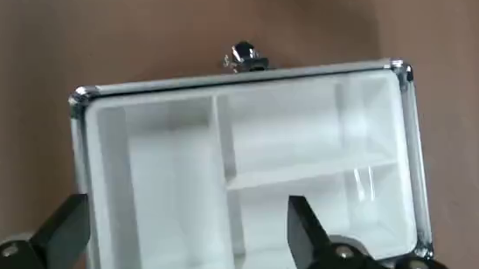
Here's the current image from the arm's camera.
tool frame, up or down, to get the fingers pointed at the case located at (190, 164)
down
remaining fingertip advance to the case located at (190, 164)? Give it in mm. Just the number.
106
